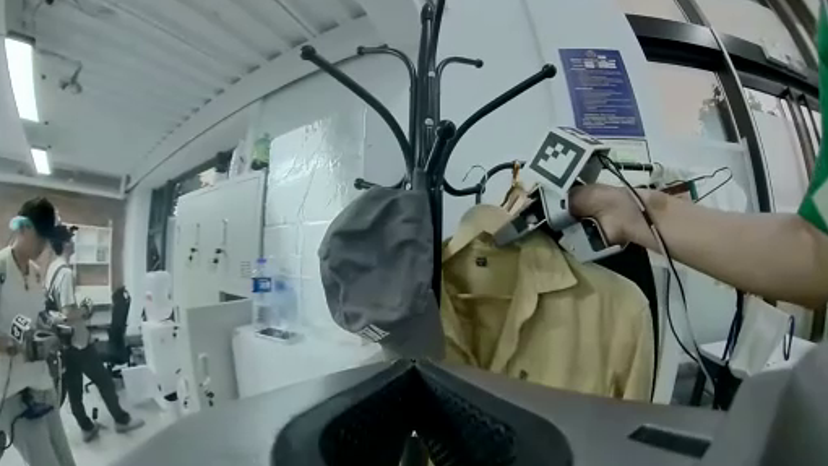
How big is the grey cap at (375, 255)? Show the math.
Physical size: about 19.8 cm
Endpoints: (371, 187), (382, 341)
Size in the image = sqrt((382 - 371)^2 + (341 - 187)^2) = 154 px
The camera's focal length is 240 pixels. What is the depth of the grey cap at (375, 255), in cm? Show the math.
Distance from the camera = focal length * physical size / size in the image = 240 * 19.8 / 154 = 30.9 cm
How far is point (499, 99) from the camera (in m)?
0.32
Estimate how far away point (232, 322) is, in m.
0.70
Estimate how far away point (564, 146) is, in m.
0.24
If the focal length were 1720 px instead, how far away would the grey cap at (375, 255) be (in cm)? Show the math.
Distance from the camera = focal length * physical size / size in the image = 1720 * 19.8 / 154 = 221.1 cm
